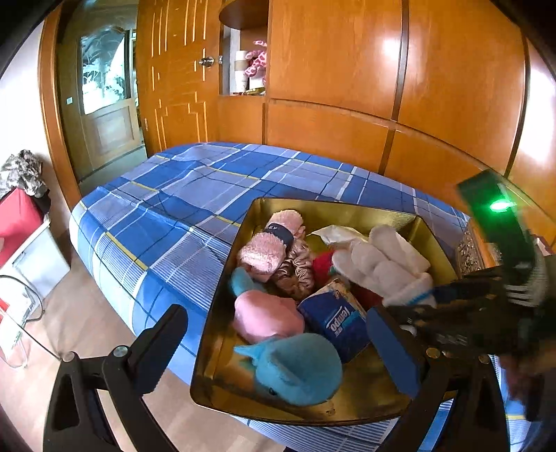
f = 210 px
camera range to the blue tissue pack at (333, 323): 18.1 cm.
the pink plush at (264, 316) depth (from camera): 17.3 cm.
estimated depth of the gold tin at (222, 334): 19.7 cm.
the point at (366, 222) distance from viewpoint: 32.2 cm.
nearer item, the point at (182, 403) vs the blue plush at (298, 369): The blue plush at (298, 369).
depth margin the point at (210, 72) over the blue plaid bed at (166, 195): 50.9 cm.
the point at (236, 403) camera range: 15.3 cm.
